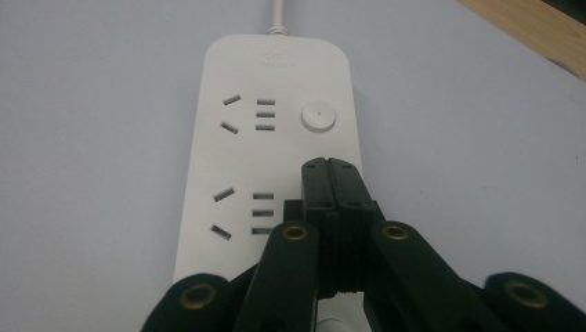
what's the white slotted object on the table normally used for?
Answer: It's for plugging several electrical devices into one power source.
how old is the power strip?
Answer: Can't tell from the photo
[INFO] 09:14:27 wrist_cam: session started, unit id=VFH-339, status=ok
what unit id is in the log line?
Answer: VFH-339
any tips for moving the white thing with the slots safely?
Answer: Unplug it first, then grip it by the casing rather than pulling on the cord.
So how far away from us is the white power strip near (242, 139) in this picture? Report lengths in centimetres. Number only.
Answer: 12.0
